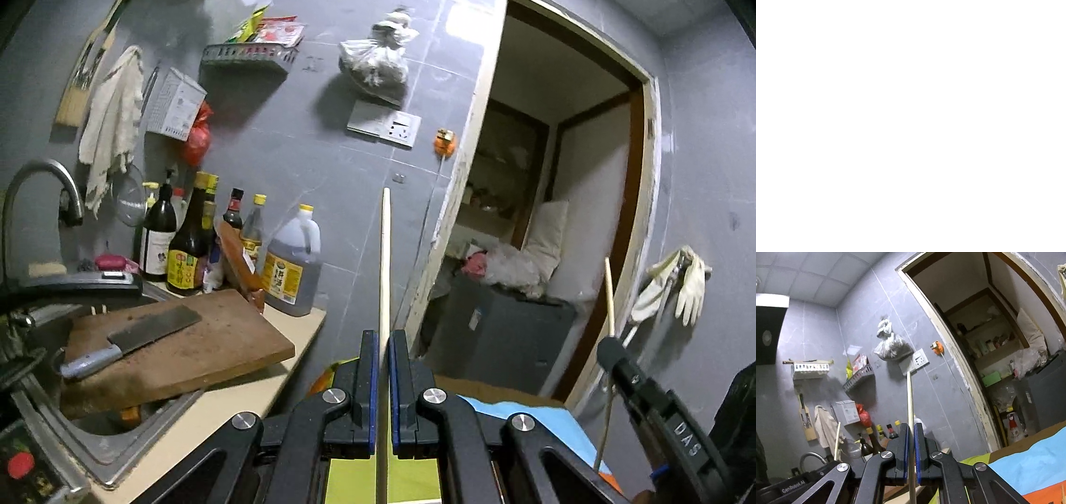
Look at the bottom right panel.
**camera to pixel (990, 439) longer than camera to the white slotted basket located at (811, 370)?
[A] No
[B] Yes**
A

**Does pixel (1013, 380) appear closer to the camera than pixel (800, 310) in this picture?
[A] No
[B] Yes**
A

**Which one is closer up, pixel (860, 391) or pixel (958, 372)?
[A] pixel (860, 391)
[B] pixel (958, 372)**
B

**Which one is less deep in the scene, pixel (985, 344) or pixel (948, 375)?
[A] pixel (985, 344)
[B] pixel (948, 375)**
B

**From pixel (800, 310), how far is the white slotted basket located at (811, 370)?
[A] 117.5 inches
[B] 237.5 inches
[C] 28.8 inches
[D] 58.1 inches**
C

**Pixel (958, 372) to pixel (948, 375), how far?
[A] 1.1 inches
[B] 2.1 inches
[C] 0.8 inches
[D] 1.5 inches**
B

